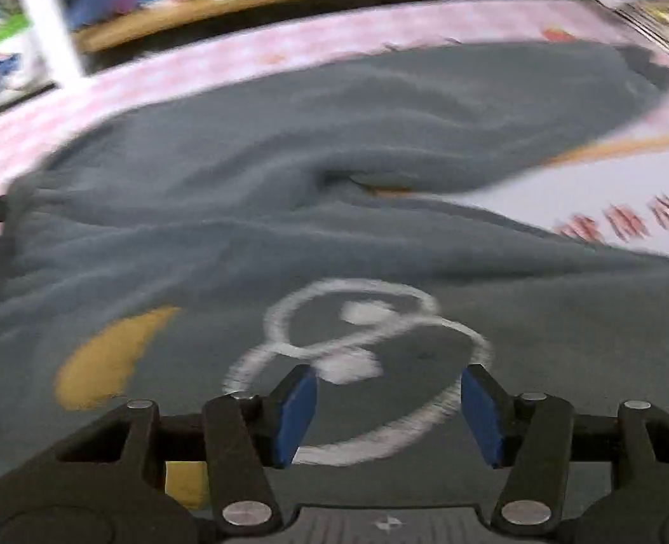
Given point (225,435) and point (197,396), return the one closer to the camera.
Point (225,435)
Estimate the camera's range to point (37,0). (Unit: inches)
~16.5 inches
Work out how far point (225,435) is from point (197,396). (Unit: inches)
~5.9 inches
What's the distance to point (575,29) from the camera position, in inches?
~17.1 inches
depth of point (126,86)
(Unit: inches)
~18.6 inches
